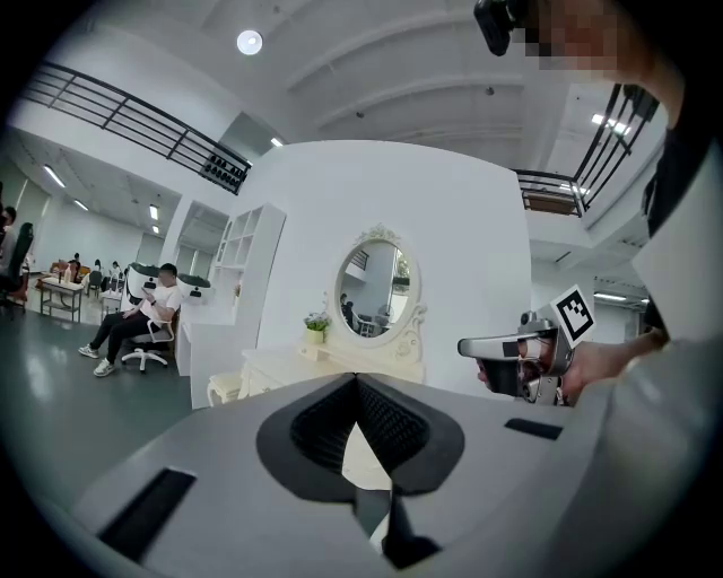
> What's the depth to the spot at pixel 470,224, in inches?
About 31.4 in.
> Depth reading at the spot at pixel 279,190, in inches?
About 72.0 in.
> Under 30 in from the camera, the spot at pixel 207,339? Answer yes or no.
No.
> Which is nearer to the camera, would you say: the spot at pixel 267,329 or the spot at pixel 460,180?
The spot at pixel 460,180.
> How far is the spot at pixel 336,288 to the spot at pixel 290,226, in inches?
About 35.5 in.
> What distance separates the spot at pixel 207,339 from the spot at pixel 470,224, in inches?
About 77.7 in.
